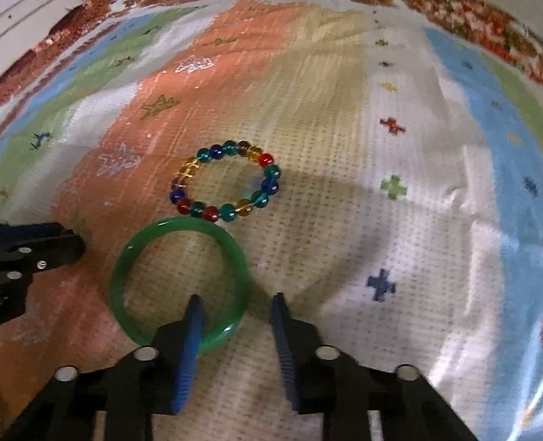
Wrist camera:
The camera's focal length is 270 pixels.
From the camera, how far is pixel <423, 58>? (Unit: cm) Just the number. 24.0
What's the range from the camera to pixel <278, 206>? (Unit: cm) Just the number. 14.4
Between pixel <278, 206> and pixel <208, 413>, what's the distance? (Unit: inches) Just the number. 4.3
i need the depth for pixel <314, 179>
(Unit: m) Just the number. 0.151
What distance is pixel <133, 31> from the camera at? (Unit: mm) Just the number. 353
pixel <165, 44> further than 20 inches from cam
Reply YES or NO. NO
